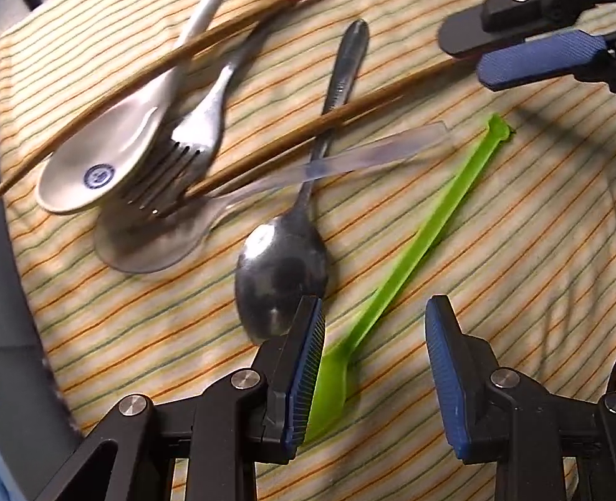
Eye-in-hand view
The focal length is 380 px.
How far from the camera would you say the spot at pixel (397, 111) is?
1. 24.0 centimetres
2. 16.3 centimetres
2. 16.3 centimetres
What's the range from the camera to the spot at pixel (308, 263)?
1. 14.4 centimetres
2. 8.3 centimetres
1. 14.4 centimetres
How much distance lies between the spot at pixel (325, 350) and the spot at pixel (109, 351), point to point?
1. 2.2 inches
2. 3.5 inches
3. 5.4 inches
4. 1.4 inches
2. 3.5 inches
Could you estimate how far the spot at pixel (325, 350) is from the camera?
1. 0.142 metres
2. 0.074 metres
1. 0.142 metres
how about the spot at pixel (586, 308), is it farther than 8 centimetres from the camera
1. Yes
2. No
1. Yes
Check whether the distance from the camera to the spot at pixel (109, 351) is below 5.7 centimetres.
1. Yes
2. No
2. No
